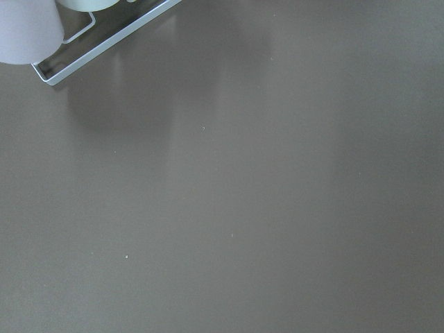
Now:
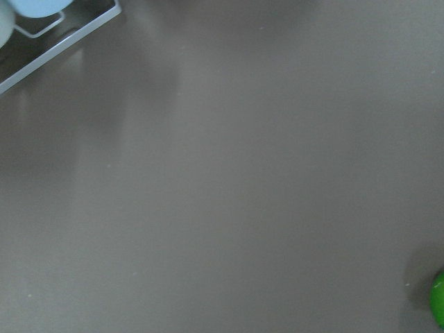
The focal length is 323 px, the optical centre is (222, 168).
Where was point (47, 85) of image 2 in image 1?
[141, 49]
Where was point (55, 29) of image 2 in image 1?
out of view
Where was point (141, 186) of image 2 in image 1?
[234, 148]
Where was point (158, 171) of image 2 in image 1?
[251, 133]
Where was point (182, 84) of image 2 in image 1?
[273, 49]
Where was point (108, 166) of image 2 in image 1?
[202, 128]
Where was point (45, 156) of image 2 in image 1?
[139, 118]
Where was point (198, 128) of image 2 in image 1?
[290, 92]
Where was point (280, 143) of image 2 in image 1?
[371, 106]
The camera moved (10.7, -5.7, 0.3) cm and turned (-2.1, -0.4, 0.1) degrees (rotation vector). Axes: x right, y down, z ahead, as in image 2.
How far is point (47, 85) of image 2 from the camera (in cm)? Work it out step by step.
Match in image 1: (141, 49)
Lens distortion: small
Without the rotation = (141, 49) rotated by (2.1, 0.4, -0.1) degrees = (142, 36)
Parallax in x = 142 - 47 = 95 px
Pixels from centre = 142 - 222 = -80 px
Depth = (focal length * move right - pixels from centre * move ahead) / parallax = (323 * 10.7 - (-80) * 0.3) / 95 = (3456.1 - (-24)) / 95 = 3480.1 / 95 = 36.6 cm
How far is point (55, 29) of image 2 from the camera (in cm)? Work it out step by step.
Match in image 1: out of view, so can't triangulate
Estimated depth ≈ 36.2 cm
